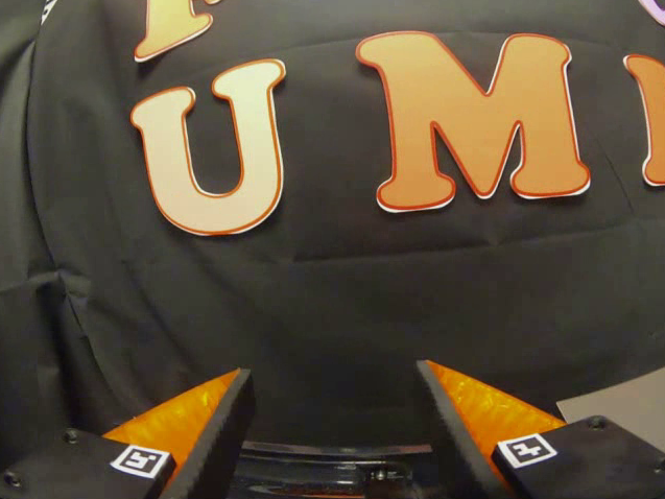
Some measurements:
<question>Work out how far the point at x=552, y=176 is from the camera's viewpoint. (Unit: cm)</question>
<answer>roughly 43.8 cm</answer>
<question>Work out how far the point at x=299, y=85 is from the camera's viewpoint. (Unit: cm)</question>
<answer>roughly 47.5 cm</answer>
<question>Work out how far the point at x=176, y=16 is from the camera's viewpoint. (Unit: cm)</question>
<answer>roughly 46.9 cm</answer>
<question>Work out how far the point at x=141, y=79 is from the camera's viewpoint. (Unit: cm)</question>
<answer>roughly 52.0 cm</answer>
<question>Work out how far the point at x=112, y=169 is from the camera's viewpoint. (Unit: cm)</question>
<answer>roughly 58.2 cm</answer>
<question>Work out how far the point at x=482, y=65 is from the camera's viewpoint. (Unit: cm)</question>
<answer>roughly 41.4 cm</answer>
